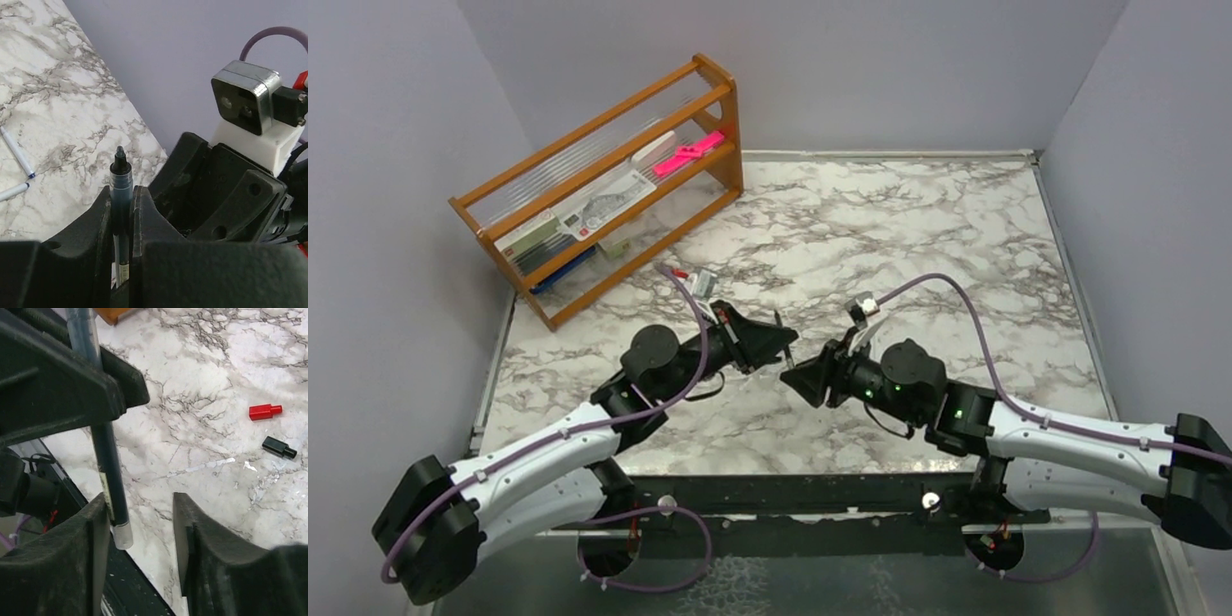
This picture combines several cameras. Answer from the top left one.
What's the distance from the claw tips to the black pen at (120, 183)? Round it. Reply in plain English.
Straight-line range from the fingertips to the black pen at (120, 183): 4 centimeters.
